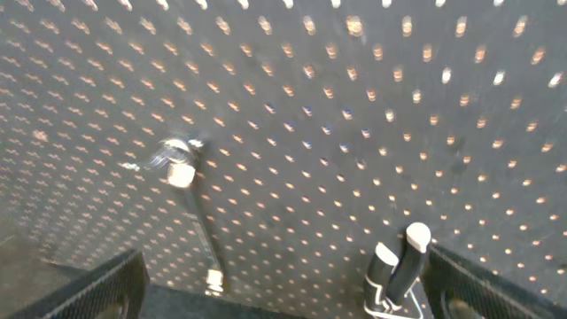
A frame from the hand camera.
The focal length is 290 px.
how much do we translate the arm in the plane at right angles to the fingers to target the pegboard located at (354, 105)
[cm] Roughly is fine. Reply in plain English.
=> In the wrist camera view, aligning the jaws with the pegboard located at (354, 105) takes a move of 4 centimeters to the right and 2 centimeters up.
Fingertips to the metal hook located at (178, 164), what's the distance? [cm] Roughly is fine. Reply in plain English.
=> From the end effector fingertips to the metal hook located at (178, 164) it is 14 centimeters.
Would the hand remain short of the pegboard located at (354, 105) following a 5.7 centimeters forward move along its axis? (Y/N)
=> Y
